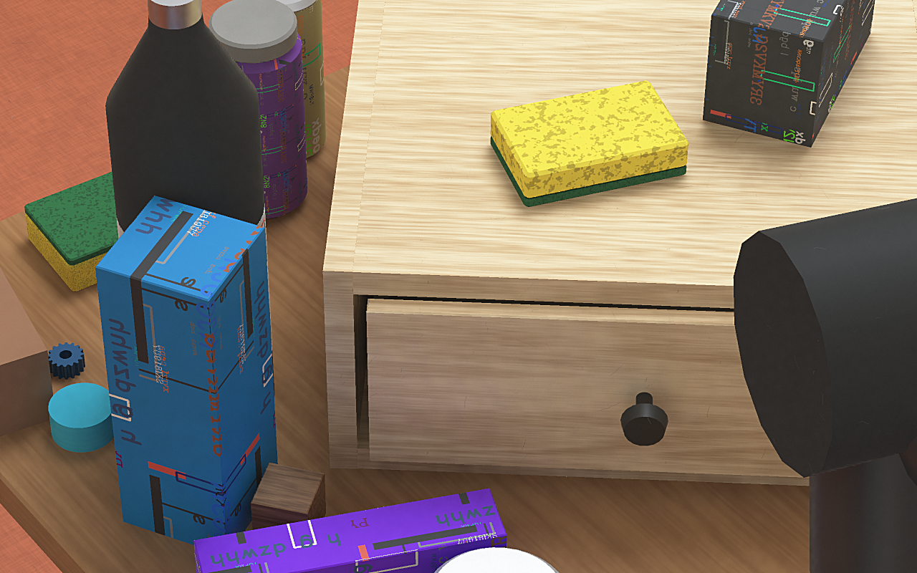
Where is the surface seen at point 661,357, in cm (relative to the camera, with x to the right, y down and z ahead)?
(11.8, 4.1, 155.9)

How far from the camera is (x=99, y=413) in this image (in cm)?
165.4

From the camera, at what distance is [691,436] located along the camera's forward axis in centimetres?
160.0

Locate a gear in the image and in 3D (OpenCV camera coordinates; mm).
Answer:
[66, 360], at (-249, 47, 1704)

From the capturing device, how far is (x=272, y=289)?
69.83 inches

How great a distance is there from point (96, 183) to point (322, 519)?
0.356 metres

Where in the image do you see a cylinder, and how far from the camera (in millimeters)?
(81,417), 1651 millimeters

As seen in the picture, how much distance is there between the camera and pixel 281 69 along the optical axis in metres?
1.745

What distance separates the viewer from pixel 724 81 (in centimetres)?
162.7

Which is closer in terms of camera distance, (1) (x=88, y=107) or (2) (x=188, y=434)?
(2) (x=188, y=434)

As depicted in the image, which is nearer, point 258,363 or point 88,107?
point 258,363

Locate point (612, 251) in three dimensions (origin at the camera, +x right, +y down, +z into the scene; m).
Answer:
(0.090, -0.020, 1.559)

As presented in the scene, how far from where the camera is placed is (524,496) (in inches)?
64.23

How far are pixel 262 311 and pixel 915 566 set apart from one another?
49.1cm

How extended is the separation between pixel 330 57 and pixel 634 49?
4.563 feet

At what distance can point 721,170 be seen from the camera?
1.616 metres

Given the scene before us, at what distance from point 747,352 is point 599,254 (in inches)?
14.64

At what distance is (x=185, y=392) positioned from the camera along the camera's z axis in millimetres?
1514

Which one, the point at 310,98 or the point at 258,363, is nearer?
the point at 258,363
